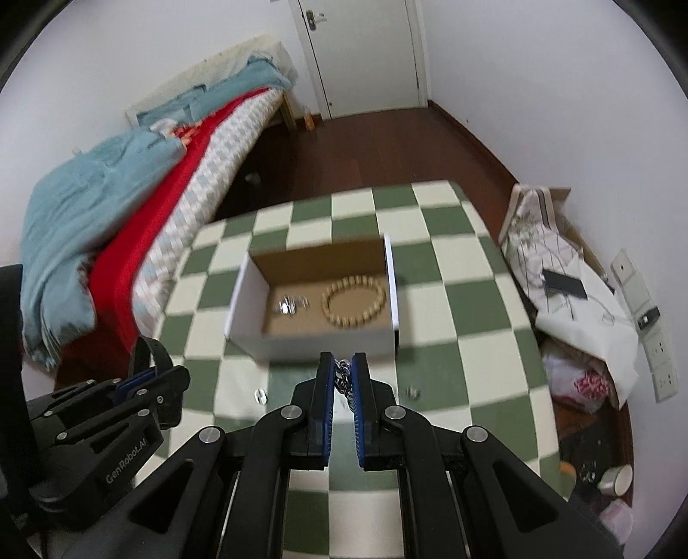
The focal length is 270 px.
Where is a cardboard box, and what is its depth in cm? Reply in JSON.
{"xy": [268, 276], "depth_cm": 35.5}
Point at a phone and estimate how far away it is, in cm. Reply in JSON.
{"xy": [564, 284], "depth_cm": 51.2}
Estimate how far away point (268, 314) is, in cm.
34.8
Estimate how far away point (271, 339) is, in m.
0.253
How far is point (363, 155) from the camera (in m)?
1.403
